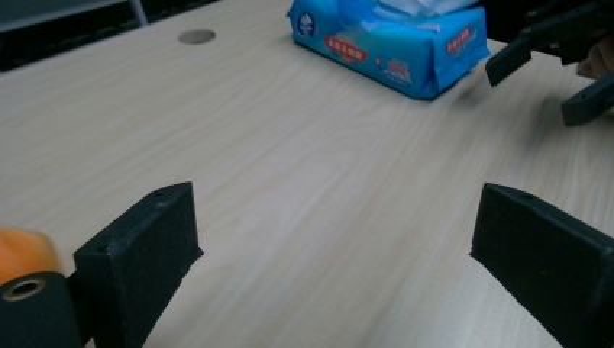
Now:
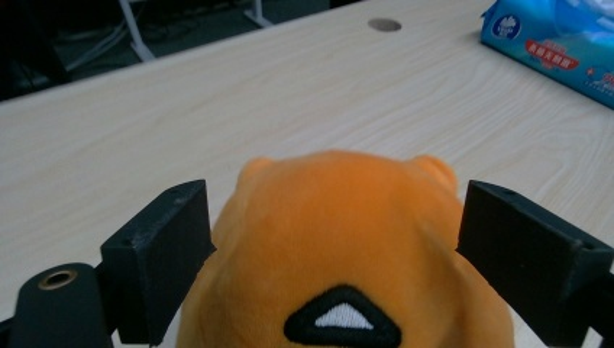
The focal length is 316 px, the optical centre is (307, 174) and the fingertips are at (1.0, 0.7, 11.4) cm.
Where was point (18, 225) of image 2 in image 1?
out of view
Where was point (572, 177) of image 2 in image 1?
[347, 180]
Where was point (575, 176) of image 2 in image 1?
[351, 177]
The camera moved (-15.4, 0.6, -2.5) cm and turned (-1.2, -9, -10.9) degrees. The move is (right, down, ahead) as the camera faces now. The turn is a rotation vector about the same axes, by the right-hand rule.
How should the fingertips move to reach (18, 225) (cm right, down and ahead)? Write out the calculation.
Same point in image 1: out of view, so can't triangulate
Estimated depth ≈ 21.4 cm
Right of the camera ≈ -19.8 cm
Down from the camera ≈ 3.5 cm
Offset = (right, down, depth) - fingertips = (-19.8, 3.5, 21.4) - (1.0, 0.7, 11.4) = (-20.8, 2.8, 10.0) cm
Between the fingers? no
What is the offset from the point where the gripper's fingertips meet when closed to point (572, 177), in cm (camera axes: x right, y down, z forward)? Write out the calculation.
Same point in image 1: (347, 180)
Lens distortion: small
Corrected for the turn = (347, 180) rotated by (1.2, 9, 10.9) degrees = (397, 186)
Shift in x = 397 - 572 = -175 px
Pixels from centre = 397 - 307 = 90 px
Depth = (focal length * move right - pixels from centre * move ahead) / shift = (316 * (-15.4) - 90 * (-2.5)) / (-175) = (-4866.4 - (-225)) / (-175) = -4641.4 / (-175) = 26.5 cm
Right of the camera ≈ 22.6 cm
Down from the camera ≈ 0.3 cm
Offset = (right, down, depth) - fingertips = (22.6, 0.3, 26.5) - (1.0, 0.7, 11.4) = (21.6, -0.4, 15.1) cm
Between the fingers? no
